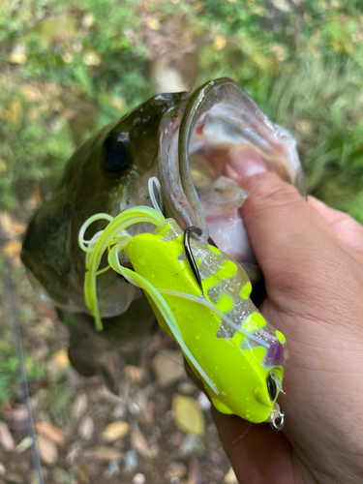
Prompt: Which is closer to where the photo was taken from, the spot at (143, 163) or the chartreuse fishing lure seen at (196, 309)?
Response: The chartreuse fishing lure seen at (196, 309).

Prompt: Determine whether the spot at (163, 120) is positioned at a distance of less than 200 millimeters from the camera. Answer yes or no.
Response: Yes.

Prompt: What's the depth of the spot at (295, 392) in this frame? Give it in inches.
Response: Around 6.1 inches.

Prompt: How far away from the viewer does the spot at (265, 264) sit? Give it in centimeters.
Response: Around 16.6 centimeters.

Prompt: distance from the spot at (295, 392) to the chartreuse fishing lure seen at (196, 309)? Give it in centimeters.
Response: Around 5.0 centimeters.

